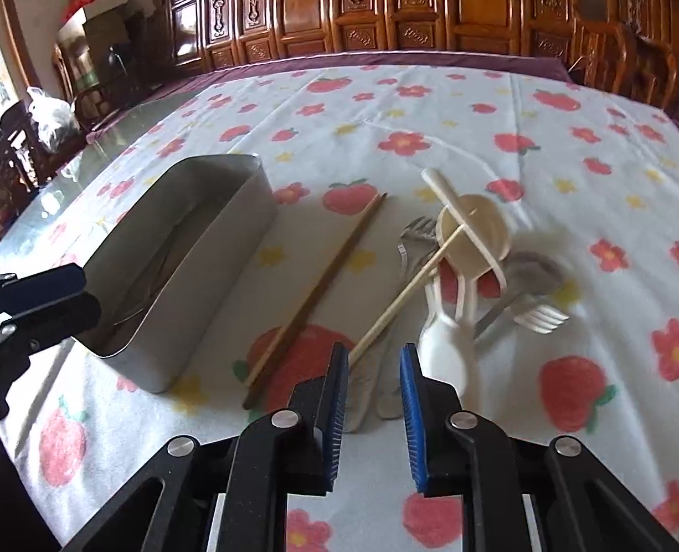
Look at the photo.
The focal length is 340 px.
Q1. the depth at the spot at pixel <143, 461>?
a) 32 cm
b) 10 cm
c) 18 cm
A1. c

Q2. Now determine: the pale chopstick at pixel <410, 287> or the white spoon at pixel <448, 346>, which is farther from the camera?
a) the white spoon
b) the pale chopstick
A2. b

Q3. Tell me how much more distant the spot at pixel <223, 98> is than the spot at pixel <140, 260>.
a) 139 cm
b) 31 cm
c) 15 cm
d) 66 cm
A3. b

